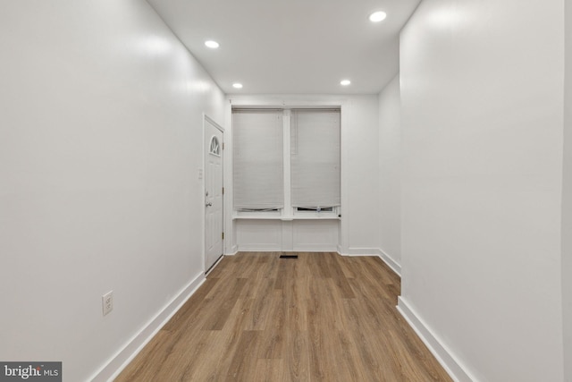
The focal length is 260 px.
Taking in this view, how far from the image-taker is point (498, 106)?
1229 millimetres

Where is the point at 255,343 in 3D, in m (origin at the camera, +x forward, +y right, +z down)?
(1.92, -0.23, 1.13)

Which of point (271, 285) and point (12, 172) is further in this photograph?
point (271, 285)

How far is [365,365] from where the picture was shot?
1.68m

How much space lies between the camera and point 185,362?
5.63 feet

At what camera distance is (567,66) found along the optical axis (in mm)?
913

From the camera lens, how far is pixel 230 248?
4.29 meters

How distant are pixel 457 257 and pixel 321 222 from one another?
9.73 ft

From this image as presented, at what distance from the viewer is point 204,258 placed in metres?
3.23

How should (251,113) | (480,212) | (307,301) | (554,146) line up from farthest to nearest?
(251,113) > (307,301) > (480,212) > (554,146)

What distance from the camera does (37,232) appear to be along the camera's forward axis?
1.14 metres

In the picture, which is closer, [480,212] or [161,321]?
[480,212]

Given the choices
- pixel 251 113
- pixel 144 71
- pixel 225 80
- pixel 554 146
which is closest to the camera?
pixel 554 146

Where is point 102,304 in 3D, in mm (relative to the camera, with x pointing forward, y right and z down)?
(1529, -1085, 670)

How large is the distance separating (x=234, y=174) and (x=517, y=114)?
12.4 feet

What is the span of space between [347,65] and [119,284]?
10.4 feet

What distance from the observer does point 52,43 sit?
1.21 meters

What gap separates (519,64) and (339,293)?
2384mm

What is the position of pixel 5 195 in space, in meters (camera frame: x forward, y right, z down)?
(1.01, -1.10, 0.02)

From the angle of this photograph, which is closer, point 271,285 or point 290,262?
point 271,285

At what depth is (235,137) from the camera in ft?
14.5

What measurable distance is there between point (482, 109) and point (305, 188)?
3196 millimetres

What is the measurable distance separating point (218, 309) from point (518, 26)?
9.20 ft
